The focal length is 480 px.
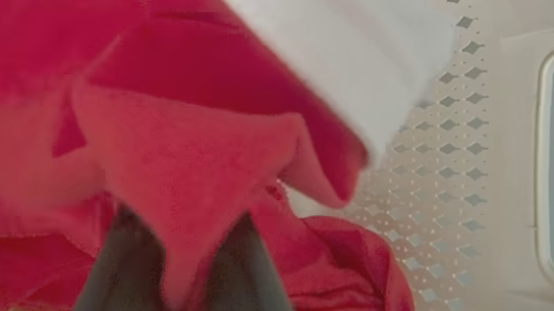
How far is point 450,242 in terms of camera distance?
0.226 meters

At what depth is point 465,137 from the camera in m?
0.227

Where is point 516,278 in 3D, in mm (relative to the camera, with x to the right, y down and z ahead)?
(90, 46, 206)

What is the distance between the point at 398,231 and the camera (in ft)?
0.795

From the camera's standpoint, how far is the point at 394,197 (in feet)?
0.808

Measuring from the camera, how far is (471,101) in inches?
8.84

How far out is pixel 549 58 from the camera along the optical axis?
0.649 ft

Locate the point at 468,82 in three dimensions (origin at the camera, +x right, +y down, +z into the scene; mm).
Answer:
(82, -32, 224)

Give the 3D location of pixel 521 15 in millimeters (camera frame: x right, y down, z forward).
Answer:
(95, -56, 203)

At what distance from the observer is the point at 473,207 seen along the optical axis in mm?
222

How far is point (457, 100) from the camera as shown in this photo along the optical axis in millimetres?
229

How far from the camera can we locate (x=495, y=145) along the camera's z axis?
0.714 ft
